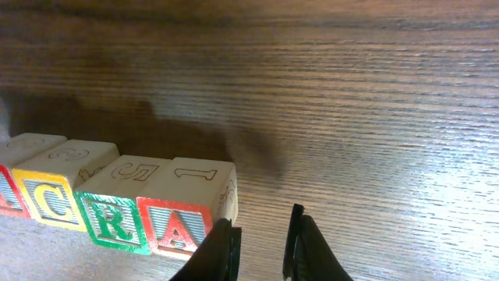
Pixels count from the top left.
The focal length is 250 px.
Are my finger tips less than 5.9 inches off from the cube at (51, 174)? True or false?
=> true
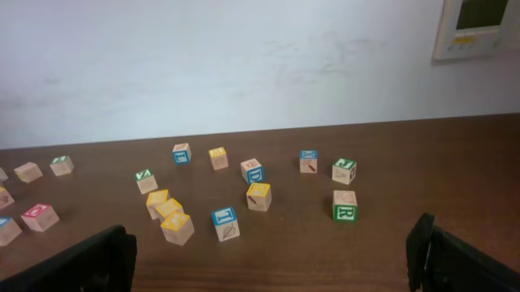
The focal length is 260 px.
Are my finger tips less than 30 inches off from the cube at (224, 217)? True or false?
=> true
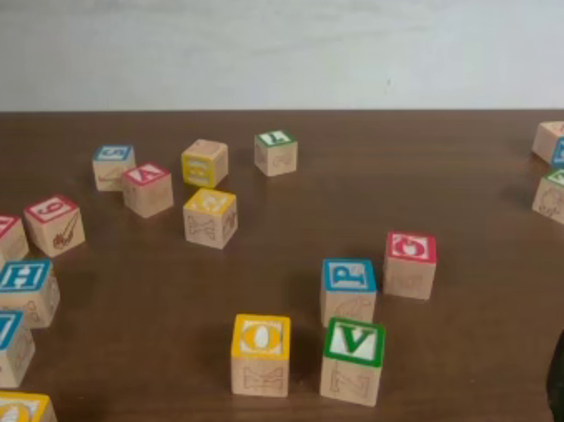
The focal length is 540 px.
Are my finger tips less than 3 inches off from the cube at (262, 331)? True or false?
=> false
